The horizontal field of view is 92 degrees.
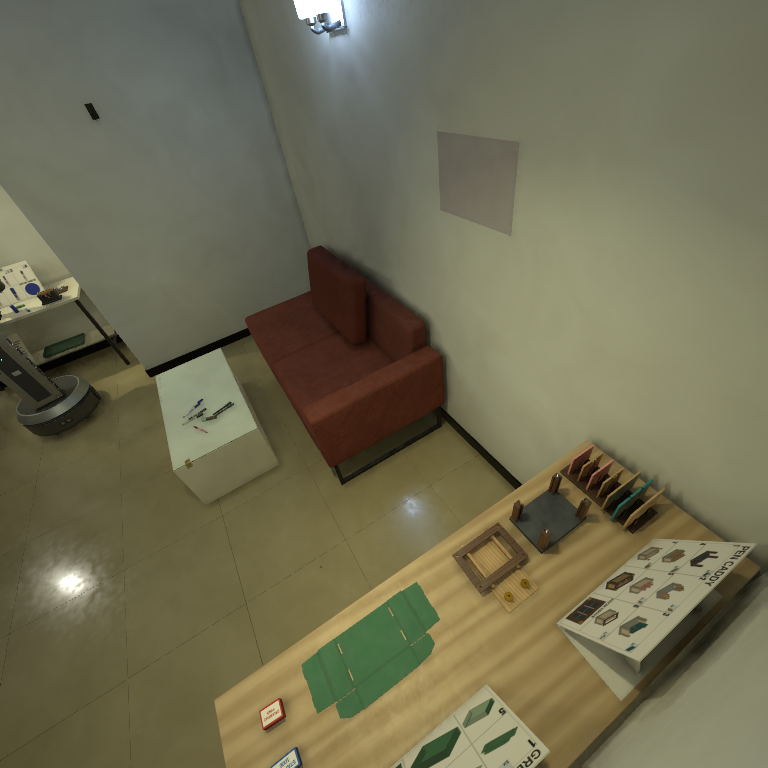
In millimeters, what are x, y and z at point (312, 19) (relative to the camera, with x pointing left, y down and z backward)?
(316, -1610, -1636)

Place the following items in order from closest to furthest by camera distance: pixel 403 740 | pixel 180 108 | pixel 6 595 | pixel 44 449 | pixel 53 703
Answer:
1. pixel 403 740
2. pixel 53 703
3. pixel 6 595
4. pixel 180 108
5. pixel 44 449

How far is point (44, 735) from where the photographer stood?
1655mm

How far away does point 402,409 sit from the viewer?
223.2 centimetres

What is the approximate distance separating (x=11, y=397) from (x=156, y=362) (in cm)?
154.7

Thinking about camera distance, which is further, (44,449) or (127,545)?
(44,449)

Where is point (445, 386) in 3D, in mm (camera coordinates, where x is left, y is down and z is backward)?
(-397, 16, -2387)

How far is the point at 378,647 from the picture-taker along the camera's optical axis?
3.447 feet

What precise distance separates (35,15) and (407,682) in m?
3.69

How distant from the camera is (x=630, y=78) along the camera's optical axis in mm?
827

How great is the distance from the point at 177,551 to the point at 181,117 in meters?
2.93

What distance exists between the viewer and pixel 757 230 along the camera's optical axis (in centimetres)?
75.8

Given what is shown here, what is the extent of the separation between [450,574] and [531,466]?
3.139 ft

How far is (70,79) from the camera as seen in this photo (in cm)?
228.1

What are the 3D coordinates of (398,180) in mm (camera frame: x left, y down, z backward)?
(-70, -987, -1795)

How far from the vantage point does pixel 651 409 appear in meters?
1.16

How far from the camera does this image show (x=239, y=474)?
7.874 feet

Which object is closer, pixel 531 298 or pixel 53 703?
pixel 531 298

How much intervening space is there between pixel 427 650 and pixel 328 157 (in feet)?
8.53

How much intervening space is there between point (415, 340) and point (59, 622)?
2.48m

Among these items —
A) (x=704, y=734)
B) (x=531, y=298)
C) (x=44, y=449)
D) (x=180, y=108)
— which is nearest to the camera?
(x=704, y=734)

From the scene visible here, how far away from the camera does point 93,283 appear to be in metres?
2.90

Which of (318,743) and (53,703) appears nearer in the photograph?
(318,743)
